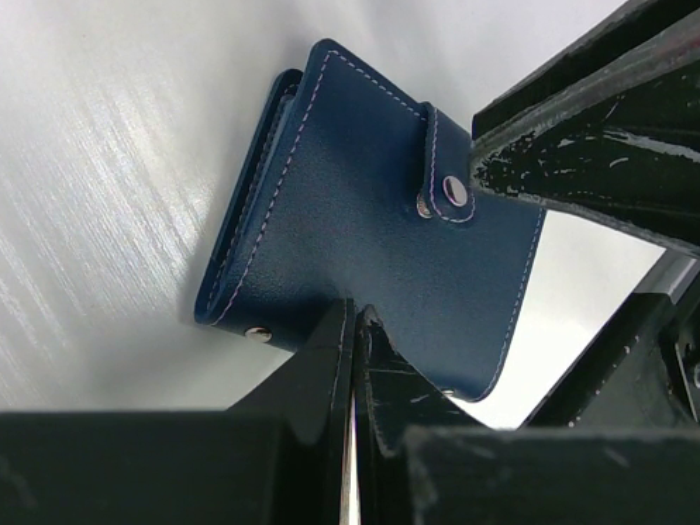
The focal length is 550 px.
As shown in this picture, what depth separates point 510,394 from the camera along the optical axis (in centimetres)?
21.9

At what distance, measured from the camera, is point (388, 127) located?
0.156 metres

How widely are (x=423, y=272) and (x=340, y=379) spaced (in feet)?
0.255

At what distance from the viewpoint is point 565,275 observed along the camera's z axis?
23.8 centimetres

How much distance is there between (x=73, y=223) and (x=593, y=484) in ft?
0.392

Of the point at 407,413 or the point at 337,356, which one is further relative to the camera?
the point at 337,356

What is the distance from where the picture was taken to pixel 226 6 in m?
0.140

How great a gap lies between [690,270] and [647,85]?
9.40 inches

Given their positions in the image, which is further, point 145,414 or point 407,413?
point 407,413

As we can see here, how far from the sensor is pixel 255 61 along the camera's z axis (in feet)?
0.478

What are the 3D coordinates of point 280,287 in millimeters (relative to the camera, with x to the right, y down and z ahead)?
(-17, 6, 139)

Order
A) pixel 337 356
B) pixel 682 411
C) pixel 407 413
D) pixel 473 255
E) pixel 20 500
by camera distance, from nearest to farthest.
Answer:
pixel 20 500
pixel 407 413
pixel 337 356
pixel 473 255
pixel 682 411

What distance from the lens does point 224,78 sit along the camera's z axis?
141 mm

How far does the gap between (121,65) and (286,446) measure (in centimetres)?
11.6

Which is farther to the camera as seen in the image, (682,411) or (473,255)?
(682,411)

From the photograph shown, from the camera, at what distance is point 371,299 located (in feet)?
0.507

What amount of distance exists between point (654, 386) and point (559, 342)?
3.44 inches

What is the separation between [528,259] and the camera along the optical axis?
0.639 ft

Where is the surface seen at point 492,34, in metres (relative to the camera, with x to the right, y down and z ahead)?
(0.053, -0.085, 0.203)

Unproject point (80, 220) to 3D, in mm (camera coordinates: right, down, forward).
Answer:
(-60, -10, 122)

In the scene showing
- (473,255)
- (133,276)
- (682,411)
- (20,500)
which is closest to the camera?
(20,500)

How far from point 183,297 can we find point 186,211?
0.021 meters

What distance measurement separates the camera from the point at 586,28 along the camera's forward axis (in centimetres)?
24.1
